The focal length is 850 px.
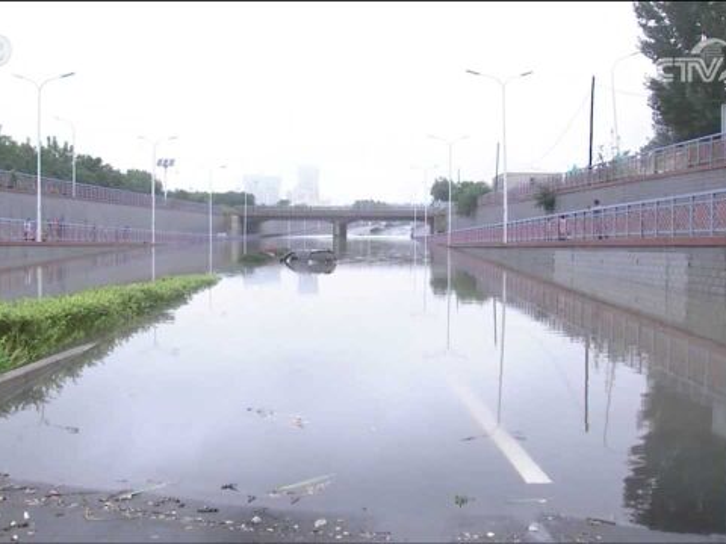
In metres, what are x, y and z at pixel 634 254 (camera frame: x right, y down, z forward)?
(7.50, -0.48, 23.78)

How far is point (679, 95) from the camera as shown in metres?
34.4

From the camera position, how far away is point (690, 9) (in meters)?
25.5

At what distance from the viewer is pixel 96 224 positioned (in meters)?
72.5

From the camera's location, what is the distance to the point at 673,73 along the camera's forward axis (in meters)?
32.6

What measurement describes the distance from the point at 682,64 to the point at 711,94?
2.34 metres

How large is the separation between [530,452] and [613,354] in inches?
234

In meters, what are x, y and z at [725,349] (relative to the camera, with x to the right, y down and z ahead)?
(5.21, 1.12, 12.46)

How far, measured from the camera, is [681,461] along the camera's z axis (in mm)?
6405

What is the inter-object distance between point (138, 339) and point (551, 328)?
23.9ft

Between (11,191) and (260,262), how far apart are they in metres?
20.1

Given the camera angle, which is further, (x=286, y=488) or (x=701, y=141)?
(x=701, y=141)

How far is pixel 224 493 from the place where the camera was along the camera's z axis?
5395 millimetres

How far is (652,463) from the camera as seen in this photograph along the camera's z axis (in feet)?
20.9

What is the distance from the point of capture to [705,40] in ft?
84.8

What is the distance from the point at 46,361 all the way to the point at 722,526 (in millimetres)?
7471

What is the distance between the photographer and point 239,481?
5.69 meters

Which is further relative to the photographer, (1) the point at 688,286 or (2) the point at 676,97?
(2) the point at 676,97

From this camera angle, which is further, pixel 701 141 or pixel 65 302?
pixel 701 141

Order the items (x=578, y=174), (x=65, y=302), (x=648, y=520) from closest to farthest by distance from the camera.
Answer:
(x=648, y=520)
(x=65, y=302)
(x=578, y=174)

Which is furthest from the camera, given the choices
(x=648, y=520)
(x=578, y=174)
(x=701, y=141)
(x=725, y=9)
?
(x=578, y=174)

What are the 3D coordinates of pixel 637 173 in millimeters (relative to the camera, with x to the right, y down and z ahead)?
(12913, -4668, 40526)

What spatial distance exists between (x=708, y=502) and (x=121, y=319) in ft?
37.3
